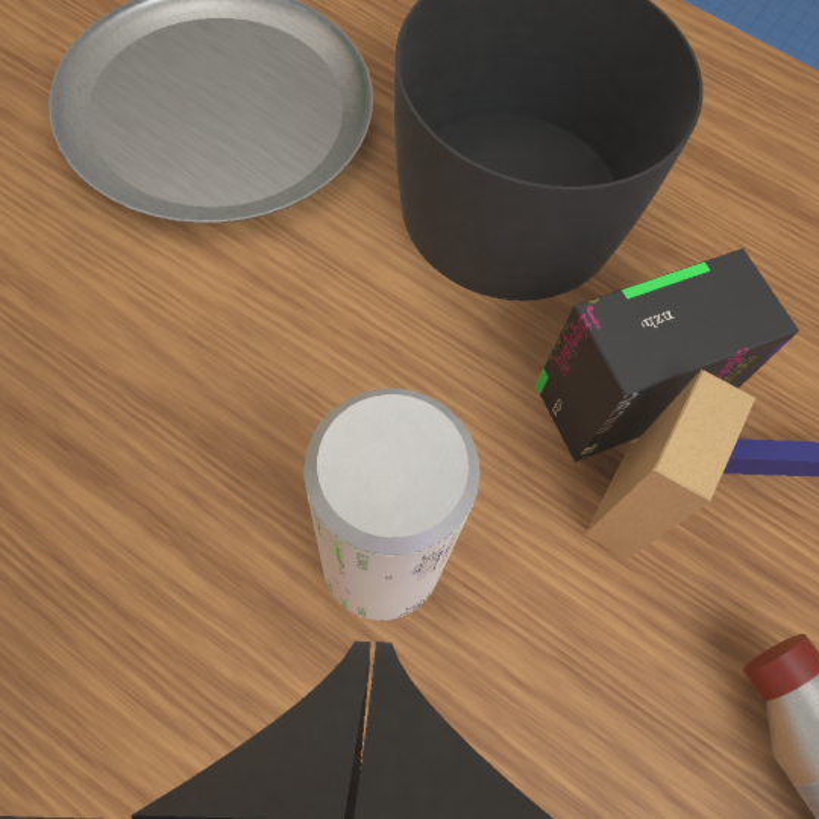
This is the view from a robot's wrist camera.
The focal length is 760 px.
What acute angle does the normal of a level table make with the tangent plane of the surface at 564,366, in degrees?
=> Approximately 0 degrees.
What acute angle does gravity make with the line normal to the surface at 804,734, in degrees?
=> Approximately 57 degrees.
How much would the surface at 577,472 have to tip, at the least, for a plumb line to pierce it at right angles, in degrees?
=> Approximately 0 degrees.
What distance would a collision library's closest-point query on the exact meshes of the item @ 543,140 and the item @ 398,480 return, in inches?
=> Approximately 5 inches.
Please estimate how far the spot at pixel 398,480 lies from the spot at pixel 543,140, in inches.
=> Approximately 12 inches.
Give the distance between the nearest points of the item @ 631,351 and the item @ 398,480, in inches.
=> Approximately 3 inches.
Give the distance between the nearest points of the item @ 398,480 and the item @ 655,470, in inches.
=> Approximately 3 inches.
